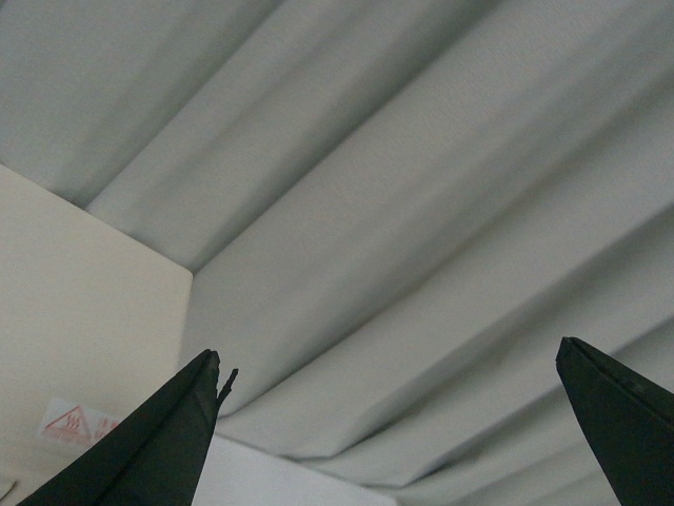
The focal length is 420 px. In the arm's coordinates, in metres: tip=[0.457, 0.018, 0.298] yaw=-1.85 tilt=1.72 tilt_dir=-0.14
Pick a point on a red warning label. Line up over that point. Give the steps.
Red warning label: at (78, 423)
Where the gripper would land: below the image
Offset right in the image ≈ -0.033 m
Offset up in the image ≈ 0.088 m
Image right, in the arm's axes = (cos(yaw), sin(yaw)) = (cos(-1.85), sin(-1.85)) = (-0.276, -0.961)
Image up, in the arm's axes = (-sin(yaw), cos(yaw)) = (0.961, -0.276)
Move = offset right × image right + offset up × image up = -0.033 × (-0.276, -0.961) + 0.088 × (0.961, -0.276) = (0.094, 0.007) m
New position = tip + move = (0.457, 0.018) + (0.094, 0.007) = (0.551, 0.025) m
Distance to move = √(0.094² + 0.007²) = 0.094 m
Lined up already (within 0.02 m)? 0.094 ≥ 0.02, so no
